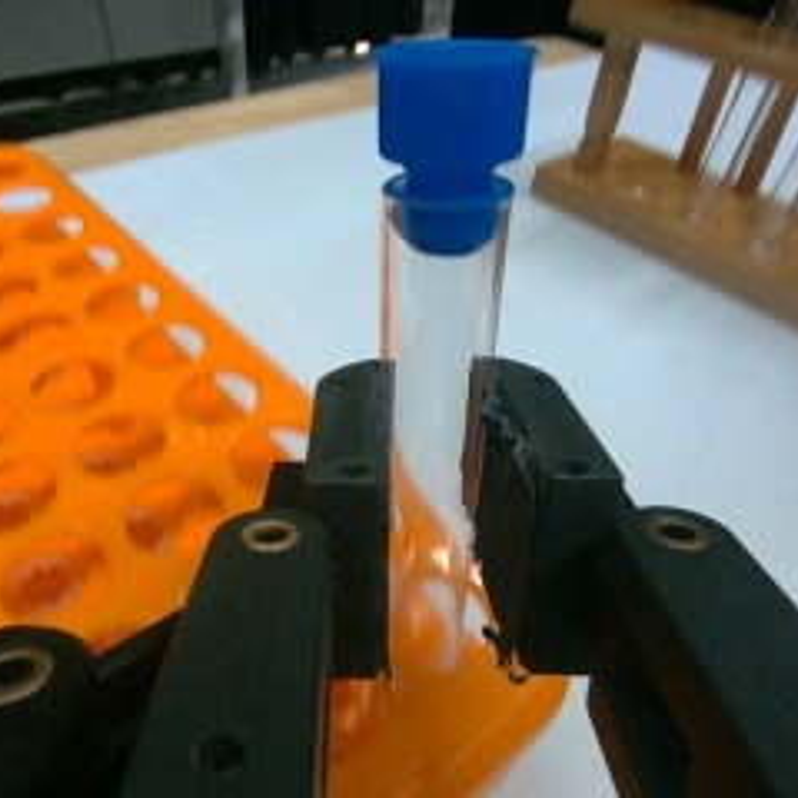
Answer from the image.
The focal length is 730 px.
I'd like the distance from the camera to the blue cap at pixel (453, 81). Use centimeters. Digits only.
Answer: 6.0
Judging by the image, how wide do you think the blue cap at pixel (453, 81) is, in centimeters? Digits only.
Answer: 1.2
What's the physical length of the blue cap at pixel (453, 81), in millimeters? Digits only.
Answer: 18
